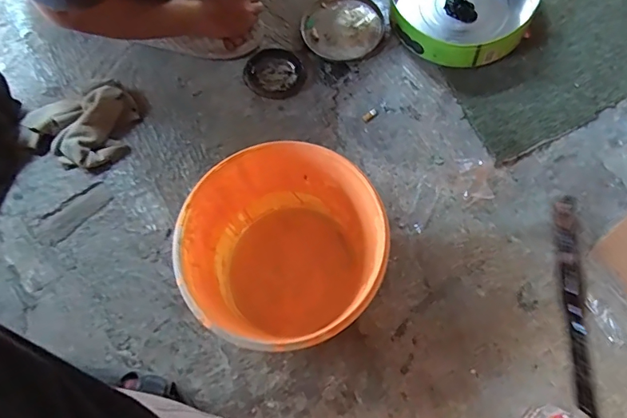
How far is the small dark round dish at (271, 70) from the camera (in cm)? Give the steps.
Endpoints: (243, 74), (306, 74)
True size ≈ 11.1 cm
Size in pixels = 306 − 243 = 63 px
Focal length ≈ 450 px
Depth = focal length × true size / size in pixels = 450 × 11.1 / 63 = 79.3 cm
